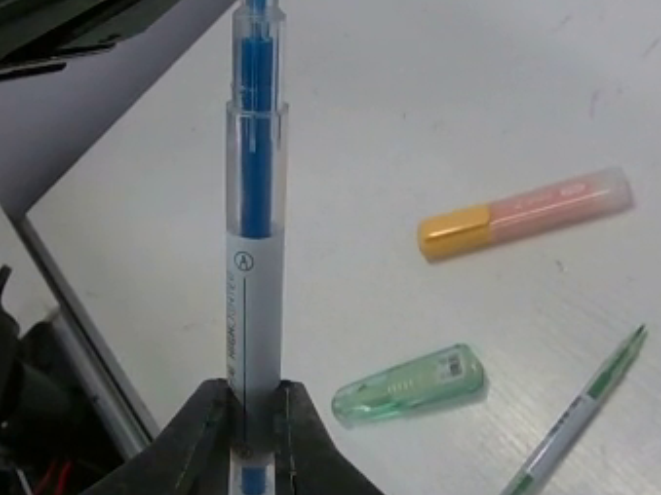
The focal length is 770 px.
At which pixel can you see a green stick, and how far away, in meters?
[412, 386], 0.408 meters

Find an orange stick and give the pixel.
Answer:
(523, 215)

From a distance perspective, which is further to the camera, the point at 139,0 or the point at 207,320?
the point at 207,320

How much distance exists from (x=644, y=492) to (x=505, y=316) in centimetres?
11.5

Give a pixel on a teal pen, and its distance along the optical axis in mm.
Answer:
(576, 419), 370 mm

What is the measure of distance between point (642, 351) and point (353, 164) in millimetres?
234

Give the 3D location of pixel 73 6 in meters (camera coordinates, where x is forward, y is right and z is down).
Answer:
(0.125, -0.042, -0.039)

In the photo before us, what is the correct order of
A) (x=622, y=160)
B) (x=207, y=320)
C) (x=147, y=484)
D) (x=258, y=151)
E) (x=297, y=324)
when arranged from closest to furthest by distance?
(x=147, y=484), (x=258, y=151), (x=622, y=160), (x=297, y=324), (x=207, y=320)

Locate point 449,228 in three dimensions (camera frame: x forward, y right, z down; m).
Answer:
(0.448, 0.068, -0.010)

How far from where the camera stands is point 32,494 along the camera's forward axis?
493 mm

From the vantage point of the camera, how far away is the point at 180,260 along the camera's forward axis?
562 millimetres

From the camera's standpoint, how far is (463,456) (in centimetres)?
38.7

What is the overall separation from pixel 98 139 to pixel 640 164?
513mm

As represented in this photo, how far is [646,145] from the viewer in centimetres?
43.9

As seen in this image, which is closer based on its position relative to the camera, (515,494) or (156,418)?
(515,494)

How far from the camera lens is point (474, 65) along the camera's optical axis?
0.53 m

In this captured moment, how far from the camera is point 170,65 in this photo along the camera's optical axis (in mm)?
757

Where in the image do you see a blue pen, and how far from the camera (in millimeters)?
[250,232], 126 millimeters

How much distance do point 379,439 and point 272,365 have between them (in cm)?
29.1

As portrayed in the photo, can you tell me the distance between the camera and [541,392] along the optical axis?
38.8cm

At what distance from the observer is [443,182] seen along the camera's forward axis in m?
0.49
